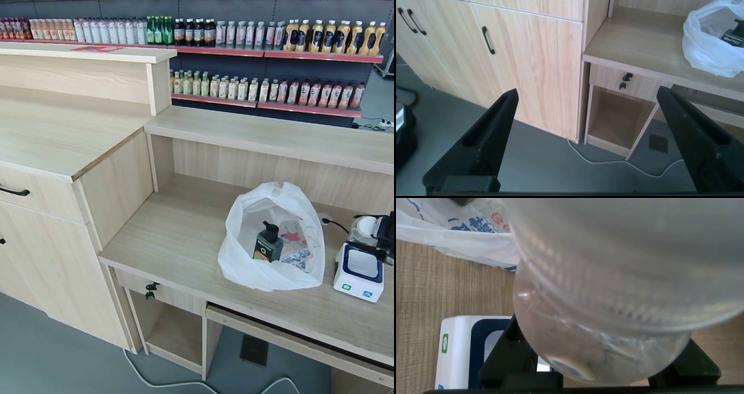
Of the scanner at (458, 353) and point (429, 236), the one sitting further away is the scanner at (458, 353).
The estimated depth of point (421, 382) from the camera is 17 cm.
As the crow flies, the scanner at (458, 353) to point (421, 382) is 6 cm.
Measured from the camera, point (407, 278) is 18 cm away.
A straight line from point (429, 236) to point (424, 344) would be 12 cm long.
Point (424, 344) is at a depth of 18 cm.
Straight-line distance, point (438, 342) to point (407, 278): 7 cm.
